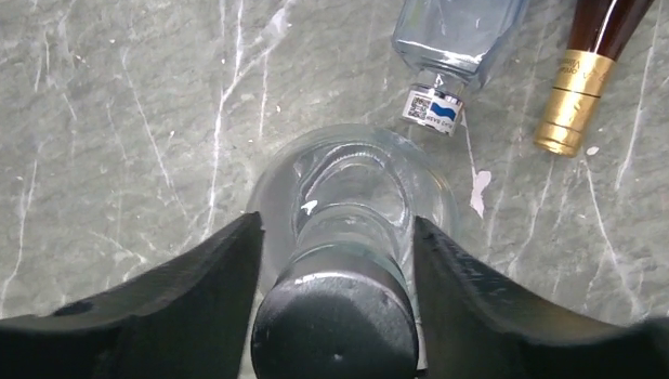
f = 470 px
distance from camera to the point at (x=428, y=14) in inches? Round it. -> 10 in.
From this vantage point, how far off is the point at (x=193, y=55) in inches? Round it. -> 13 in.
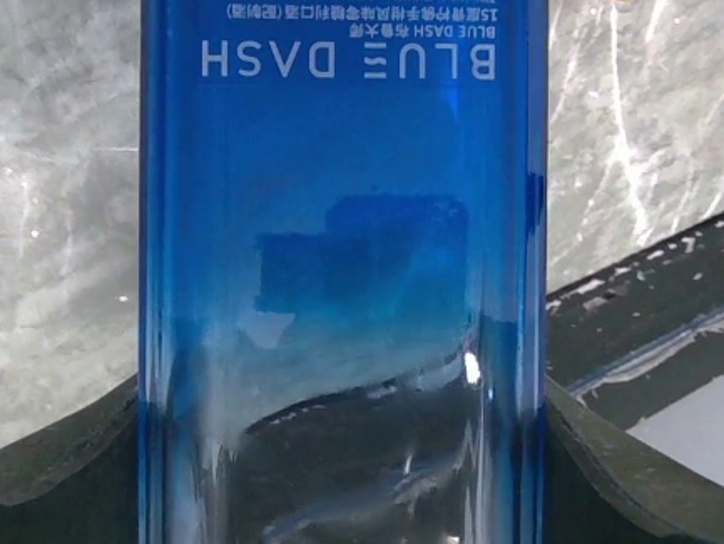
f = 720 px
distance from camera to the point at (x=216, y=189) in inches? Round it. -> 4 in.
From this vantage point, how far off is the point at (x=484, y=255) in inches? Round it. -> 4 in.
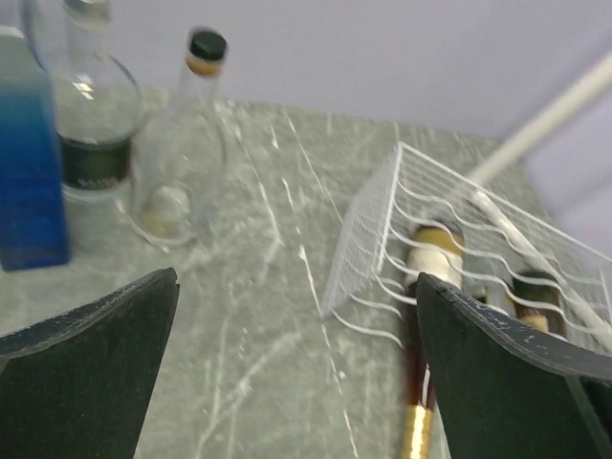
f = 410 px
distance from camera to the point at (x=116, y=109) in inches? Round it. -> 16 in.
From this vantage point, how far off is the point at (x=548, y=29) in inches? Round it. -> 28 in.
